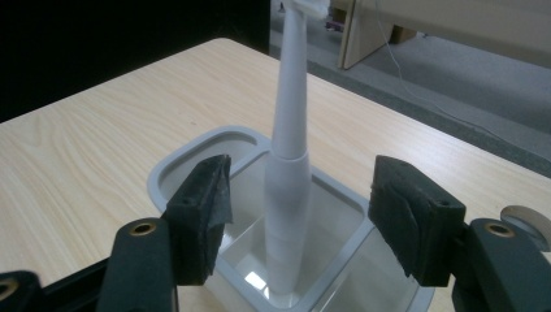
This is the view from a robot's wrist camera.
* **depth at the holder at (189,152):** 0.179 metres
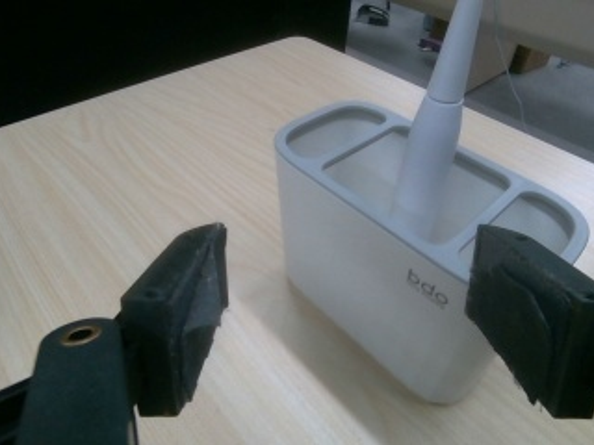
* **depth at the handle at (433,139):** 0.178 metres
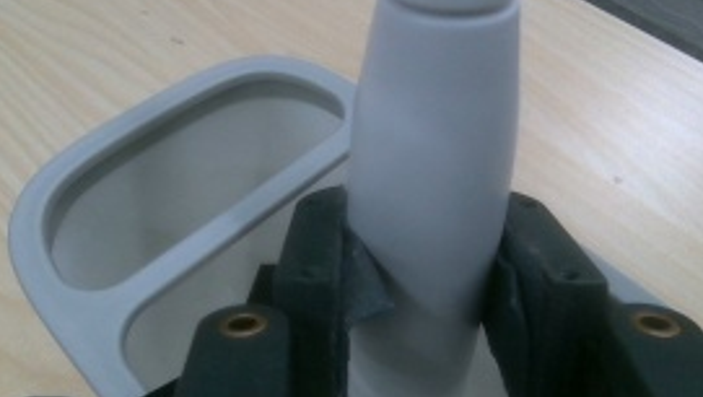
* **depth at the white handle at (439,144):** 0.077 metres
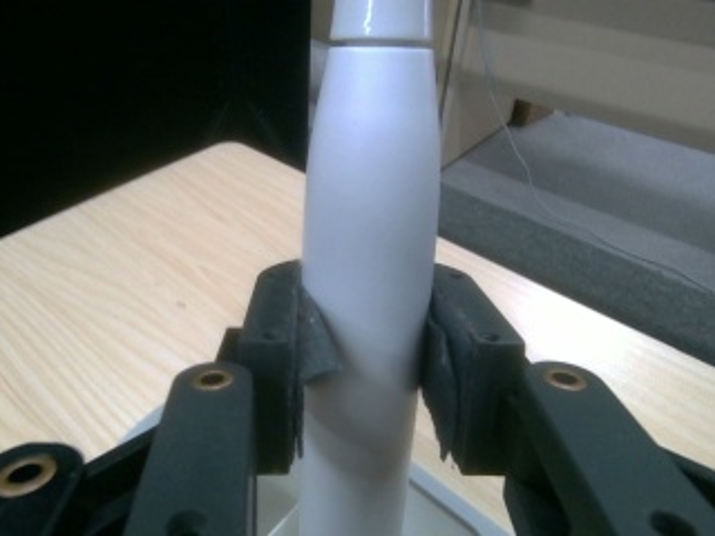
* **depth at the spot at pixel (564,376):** 0.074 metres
